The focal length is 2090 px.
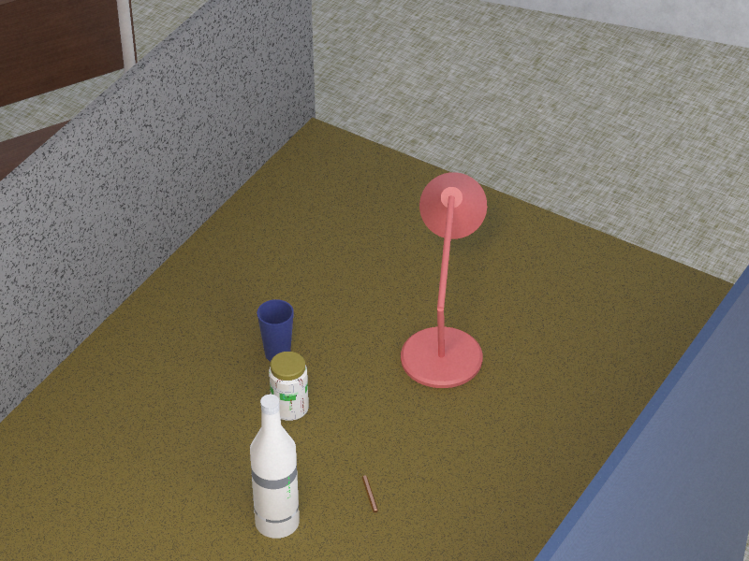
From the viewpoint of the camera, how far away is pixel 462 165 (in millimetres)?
5488

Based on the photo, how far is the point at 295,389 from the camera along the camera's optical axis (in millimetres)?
3691

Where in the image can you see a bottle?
(274, 474)

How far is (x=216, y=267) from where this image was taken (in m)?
4.043

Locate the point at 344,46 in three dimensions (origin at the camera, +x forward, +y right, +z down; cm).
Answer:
(586.8, -8.6, -66.0)

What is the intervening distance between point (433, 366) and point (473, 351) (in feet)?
0.280

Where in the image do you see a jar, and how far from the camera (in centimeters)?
(289, 384), 367.9 centimeters

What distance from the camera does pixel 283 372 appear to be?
367.2cm

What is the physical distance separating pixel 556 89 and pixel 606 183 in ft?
1.345

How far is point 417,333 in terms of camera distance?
388.3 centimetres

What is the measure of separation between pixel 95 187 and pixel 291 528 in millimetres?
715

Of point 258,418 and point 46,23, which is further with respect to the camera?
point 46,23

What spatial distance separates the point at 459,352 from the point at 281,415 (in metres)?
0.357

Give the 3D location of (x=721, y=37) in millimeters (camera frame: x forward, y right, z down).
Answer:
(5855, 974, -682)

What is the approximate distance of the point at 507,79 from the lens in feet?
18.872

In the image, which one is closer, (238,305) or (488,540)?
(488,540)

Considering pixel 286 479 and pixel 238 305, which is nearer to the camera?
pixel 286 479

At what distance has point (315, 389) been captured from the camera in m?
3.806

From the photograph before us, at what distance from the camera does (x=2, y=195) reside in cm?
349.1
